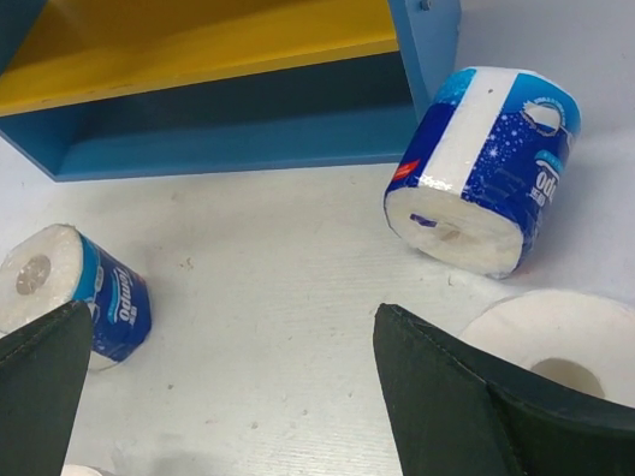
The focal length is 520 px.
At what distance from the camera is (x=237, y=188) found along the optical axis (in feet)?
1.838

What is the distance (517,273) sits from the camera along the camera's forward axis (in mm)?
416

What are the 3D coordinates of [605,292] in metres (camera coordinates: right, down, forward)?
(0.196, 0.038, 0.390)

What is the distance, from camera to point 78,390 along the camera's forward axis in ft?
0.428

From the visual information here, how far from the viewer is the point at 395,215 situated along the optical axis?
0.402 m

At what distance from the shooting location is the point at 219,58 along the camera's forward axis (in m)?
0.446

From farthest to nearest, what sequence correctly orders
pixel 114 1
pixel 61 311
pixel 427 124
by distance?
pixel 114 1
pixel 427 124
pixel 61 311

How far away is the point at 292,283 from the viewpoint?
1.558 ft

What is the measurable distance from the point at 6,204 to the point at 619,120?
28.71 inches

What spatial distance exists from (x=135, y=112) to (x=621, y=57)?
543mm

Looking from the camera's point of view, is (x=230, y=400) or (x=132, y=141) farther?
(x=132, y=141)

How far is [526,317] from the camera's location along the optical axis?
0.964 feet

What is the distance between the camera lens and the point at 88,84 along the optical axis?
50.4cm

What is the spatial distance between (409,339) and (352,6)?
0.359m

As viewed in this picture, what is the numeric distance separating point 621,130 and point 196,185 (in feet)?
1.310

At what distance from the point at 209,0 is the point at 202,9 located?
1.3 centimetres

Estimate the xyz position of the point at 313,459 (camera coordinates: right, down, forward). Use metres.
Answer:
(-0.004, 0.165, 0.389)

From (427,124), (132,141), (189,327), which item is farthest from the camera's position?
(132,141)

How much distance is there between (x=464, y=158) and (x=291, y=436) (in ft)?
0.786

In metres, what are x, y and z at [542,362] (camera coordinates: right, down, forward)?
(0.113, 0.063, 0.281)

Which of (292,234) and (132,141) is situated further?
(132,141)

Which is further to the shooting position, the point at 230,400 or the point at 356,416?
the point at 230,400

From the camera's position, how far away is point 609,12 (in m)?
0.516
